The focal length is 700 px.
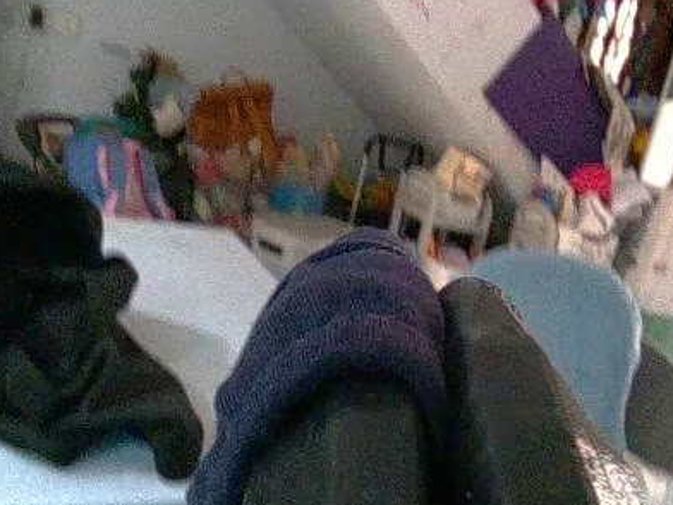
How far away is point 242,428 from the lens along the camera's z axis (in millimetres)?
66

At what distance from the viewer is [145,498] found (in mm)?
439

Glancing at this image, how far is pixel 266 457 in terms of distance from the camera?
0.212 ft

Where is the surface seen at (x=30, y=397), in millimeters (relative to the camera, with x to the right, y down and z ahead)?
(-201, 95, 454)

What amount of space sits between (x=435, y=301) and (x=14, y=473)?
427 millimetres

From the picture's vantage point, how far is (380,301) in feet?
0.254

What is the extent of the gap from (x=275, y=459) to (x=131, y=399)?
441 mm

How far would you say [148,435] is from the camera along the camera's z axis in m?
0.469

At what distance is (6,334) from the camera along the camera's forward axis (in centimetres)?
48.3

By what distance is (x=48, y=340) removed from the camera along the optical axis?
48.3 centimetres

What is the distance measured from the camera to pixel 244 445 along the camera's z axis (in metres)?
0.065

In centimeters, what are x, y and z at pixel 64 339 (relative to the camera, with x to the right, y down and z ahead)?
(-19.0, 6.1, 48.6)

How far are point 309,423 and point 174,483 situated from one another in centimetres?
43.4

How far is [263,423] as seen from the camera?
65 millimetres

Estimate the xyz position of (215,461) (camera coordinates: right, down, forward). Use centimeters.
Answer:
(-1.2, 2.1, 7.0)
